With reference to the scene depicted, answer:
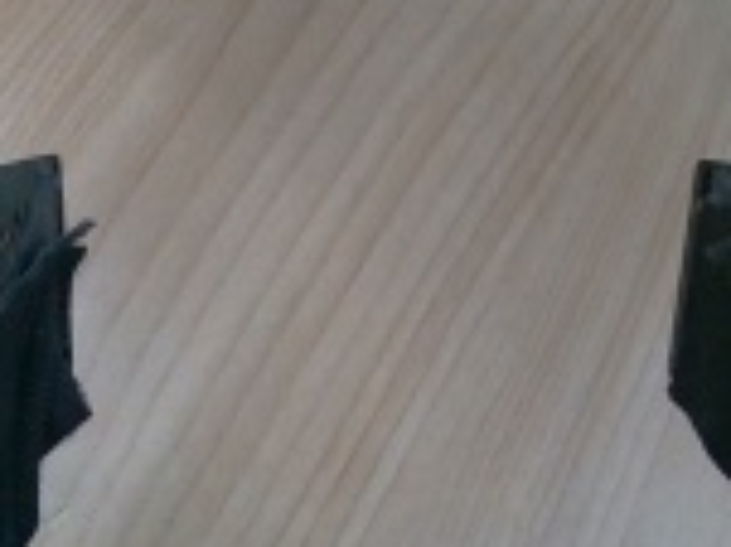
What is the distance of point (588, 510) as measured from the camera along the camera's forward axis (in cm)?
19.3

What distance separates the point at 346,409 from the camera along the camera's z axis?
185mm

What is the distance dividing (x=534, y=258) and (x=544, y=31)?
56mm

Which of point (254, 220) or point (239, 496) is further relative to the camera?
point (254, 220)

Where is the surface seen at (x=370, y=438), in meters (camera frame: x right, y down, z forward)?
(0.000, 0.028, 0.184)

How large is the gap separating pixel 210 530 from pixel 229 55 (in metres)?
0.092

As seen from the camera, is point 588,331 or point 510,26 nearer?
point 588,331

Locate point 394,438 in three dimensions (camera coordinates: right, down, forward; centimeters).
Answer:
(0.5, 2.8, 18.6)

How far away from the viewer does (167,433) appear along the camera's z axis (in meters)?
0.173

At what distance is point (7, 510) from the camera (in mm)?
84

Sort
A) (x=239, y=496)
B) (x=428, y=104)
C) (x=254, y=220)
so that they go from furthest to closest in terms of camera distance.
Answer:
(x=428, y=104), (x=254, y=220), (x=239, y=496)

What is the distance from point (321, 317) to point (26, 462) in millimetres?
104

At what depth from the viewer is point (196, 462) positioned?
0.173m

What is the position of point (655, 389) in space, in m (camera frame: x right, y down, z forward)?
(0.055, 0.022, 0.207)

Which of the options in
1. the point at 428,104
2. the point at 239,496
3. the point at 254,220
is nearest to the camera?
the point at 239,496

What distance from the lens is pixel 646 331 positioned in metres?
0.211

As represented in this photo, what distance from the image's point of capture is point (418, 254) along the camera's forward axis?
20.2 centimetres

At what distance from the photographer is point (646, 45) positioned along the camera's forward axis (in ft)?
0.793

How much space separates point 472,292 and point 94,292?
2.78 inches

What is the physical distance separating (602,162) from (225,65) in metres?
0.082

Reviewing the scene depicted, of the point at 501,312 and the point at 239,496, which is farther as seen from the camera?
the point at 501,312

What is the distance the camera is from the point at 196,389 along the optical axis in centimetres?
17.8

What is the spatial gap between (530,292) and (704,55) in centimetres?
8.1
